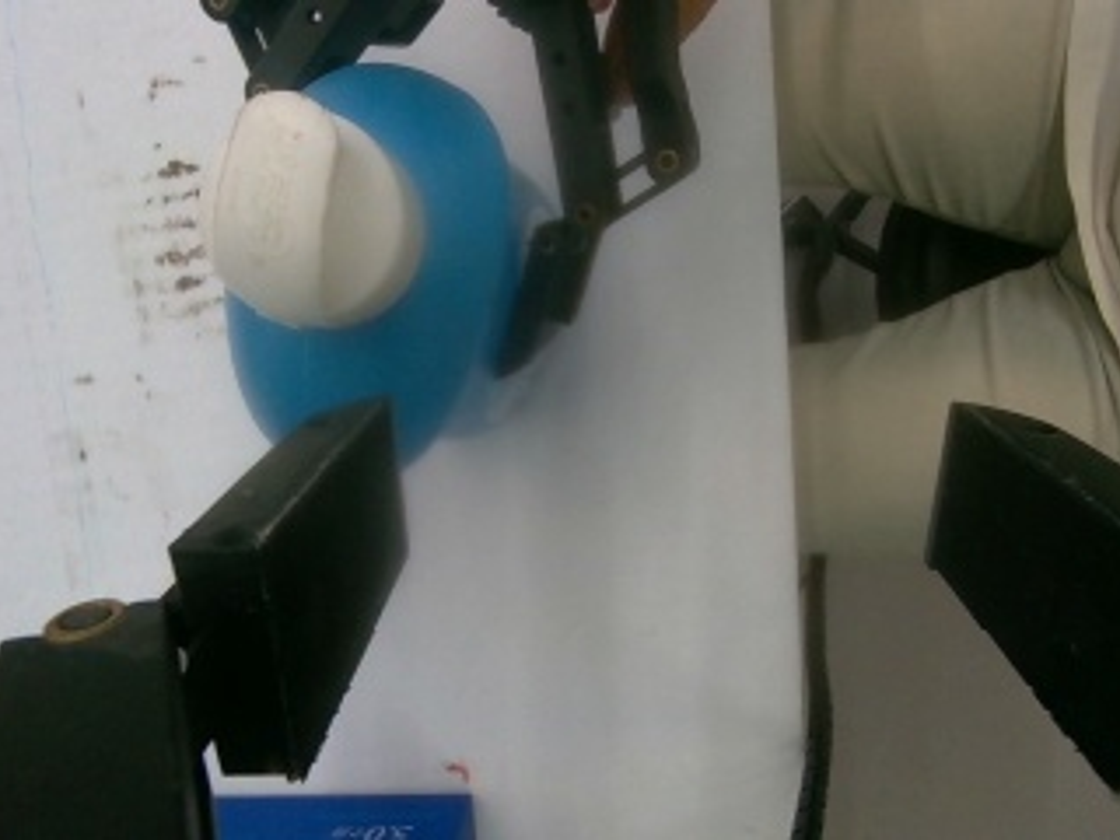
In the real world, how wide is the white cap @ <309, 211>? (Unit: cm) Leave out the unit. 4.1
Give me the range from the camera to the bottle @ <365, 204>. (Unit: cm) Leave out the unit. 14.1
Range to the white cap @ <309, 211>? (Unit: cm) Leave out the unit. 13.3
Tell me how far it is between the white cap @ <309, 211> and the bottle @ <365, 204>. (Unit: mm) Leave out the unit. 11
